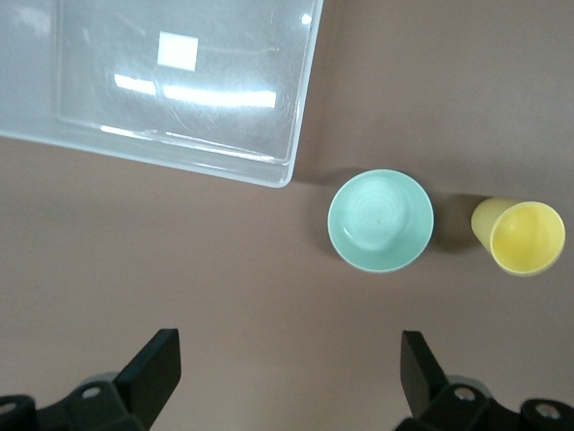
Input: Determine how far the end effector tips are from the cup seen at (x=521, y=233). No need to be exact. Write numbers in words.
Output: Thirty-eight centimetres.
